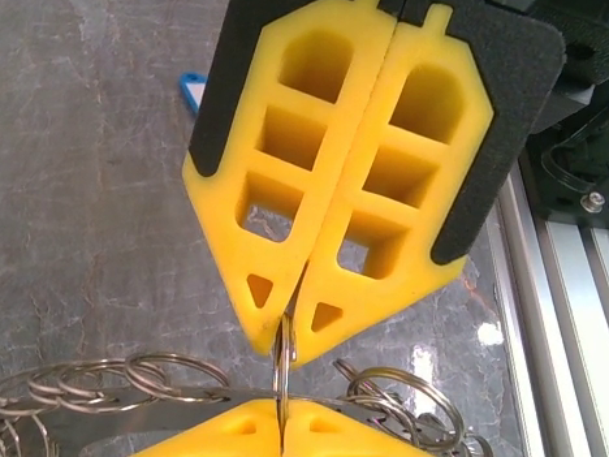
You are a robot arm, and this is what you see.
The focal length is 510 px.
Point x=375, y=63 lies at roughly 3.2 inches from the camera.
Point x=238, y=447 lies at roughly 2.8 inches from the camera.
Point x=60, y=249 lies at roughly 10.3 inches from the camera.
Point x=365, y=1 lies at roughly 3.1 inches from the camera.
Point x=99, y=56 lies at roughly 13.9 inches from the camera.
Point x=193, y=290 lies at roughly 10.3 inches from the camera.
